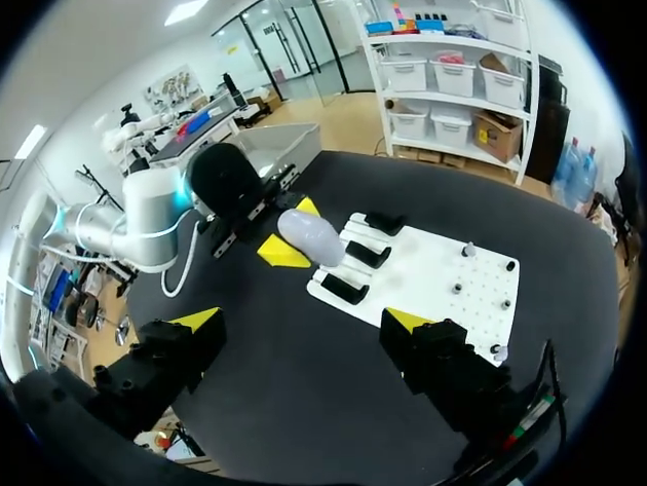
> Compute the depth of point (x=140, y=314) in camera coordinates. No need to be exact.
0.4 m.
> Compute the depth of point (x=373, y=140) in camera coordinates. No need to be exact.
1.9 m.
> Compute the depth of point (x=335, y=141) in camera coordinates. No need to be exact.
2.1 m.
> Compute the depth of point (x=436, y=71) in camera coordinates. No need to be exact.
0.9 m.
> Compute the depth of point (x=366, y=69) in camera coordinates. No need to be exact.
2.6 m.
